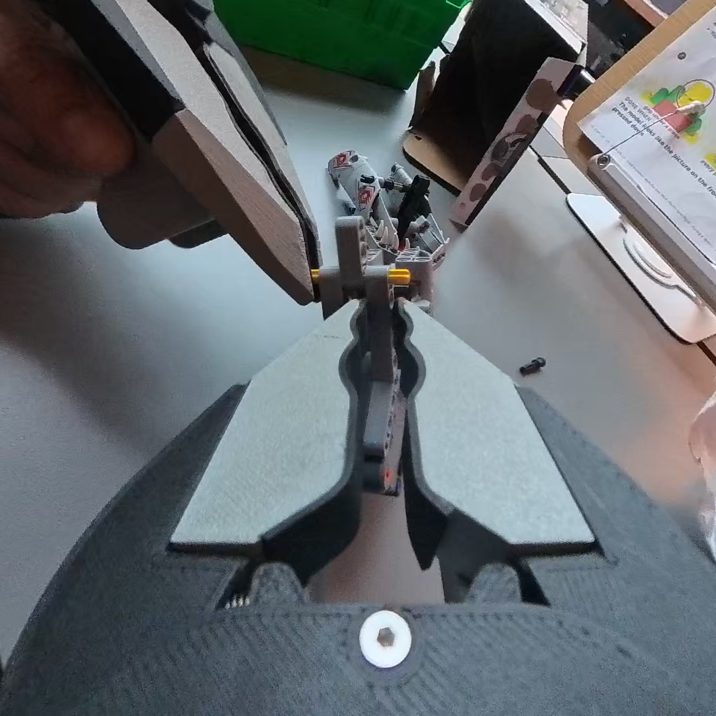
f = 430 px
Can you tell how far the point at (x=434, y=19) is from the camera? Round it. 0.40 m
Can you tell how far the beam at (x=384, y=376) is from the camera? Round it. 0.15 m
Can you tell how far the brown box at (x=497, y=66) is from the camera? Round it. 0.36 m
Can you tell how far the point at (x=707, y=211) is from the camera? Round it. 0.37 m
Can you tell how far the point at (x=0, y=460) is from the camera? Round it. 0.16 m
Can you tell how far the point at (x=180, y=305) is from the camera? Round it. 0.22 m
